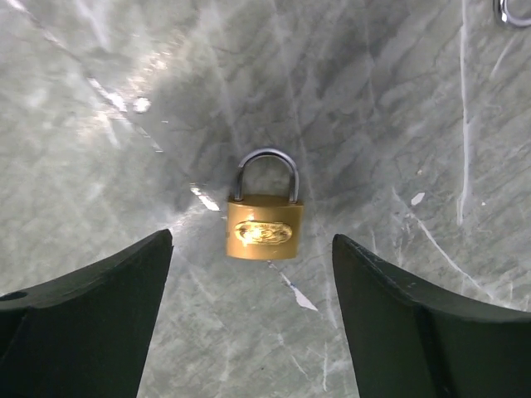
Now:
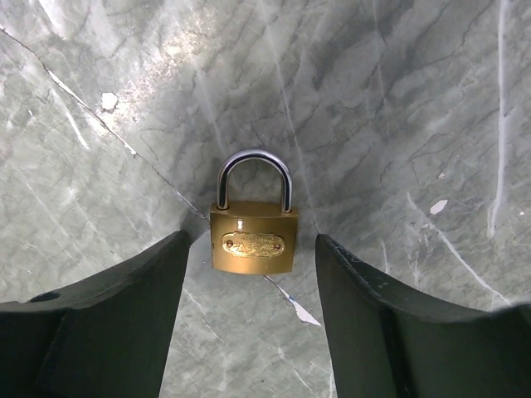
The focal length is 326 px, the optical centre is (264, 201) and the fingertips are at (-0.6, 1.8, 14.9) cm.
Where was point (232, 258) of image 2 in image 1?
[244, 245]
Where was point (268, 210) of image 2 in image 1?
[277, 201]
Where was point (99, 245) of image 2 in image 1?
[119, 238]
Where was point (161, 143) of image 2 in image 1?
[185, 143]
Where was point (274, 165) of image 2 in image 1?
[284, 162]
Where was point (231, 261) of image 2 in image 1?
[243, 248]
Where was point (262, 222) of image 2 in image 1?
[272, 212]
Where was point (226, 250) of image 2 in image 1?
[239, 238]
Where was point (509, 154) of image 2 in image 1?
[472, 154]
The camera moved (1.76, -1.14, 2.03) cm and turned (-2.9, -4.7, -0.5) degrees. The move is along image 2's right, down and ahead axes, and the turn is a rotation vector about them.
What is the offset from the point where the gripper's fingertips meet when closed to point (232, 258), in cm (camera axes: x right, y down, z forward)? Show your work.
Same point in image 1: (244, 245)
Lens distortion: small
Without the rotation = (244, 245) rotated by (2.9, 4.7, 0.5) degrees = (271, 228)
Parallax in x = 271 - 232 = 39 px
Pixels from centre = 271 - 264 = 7 px
Depth = (focal length * move right - pixels from centre * move ahead) / parallax = (326 * 1.76 - 7 * 2.03) / 39 = (573.76 - 14.21) / 39 = 559.55 / 39 = 14.3 cm
Right of the camera = (x - centre x) * depth / focal length = (232 - 264) * 14.3 / 326 = -1.4 cm
Down from the camera = (y - centre y) * depth / focal length = (258 - 201) * 14.3 / 326 = 2.5 cm
Offset = (right, down, depth) - fingertips = (-1.4, 2.5, 14.3) - (-0.6, 1.8, 14.9) = (-0.8, 0.7, -0.6) cm
Between the fingers? yes
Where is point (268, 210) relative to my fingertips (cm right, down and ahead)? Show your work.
Same point in image 1: (277, 201)
Lens distortion: small
Without the rotation = (277, 201) rotated by (2.9, 4.7, 0.5) degrees = (304, 185)
Parallax in x = 304 - 268 = 36 px
Pixels from centre = 304 - 264 = 40 px
Depth = (focal length * move right - pixels from centre * move ahead) / parallax = (326 * 1.76 - 40 * 2.03) / 36 = (573.76 - 81.2) / 36 = 492.56 / 36 = 13.7 cm
Right of the camera = (x - centre x) * depth / focal length = (268 - 264) * 13.7 / 326 = 0.2 cm
Down from the camera = (y - centre y) * depth / focal length = (210 - 201) * 13.7 / 326 = 0.4 cm
Offset = (right, down, depth) - fingertips = (0.2, 0.4, 13.7) - (-0.6, 1.8, 14.9) = (0.8, -1.4, -1.2) cm
Between the fingers? no
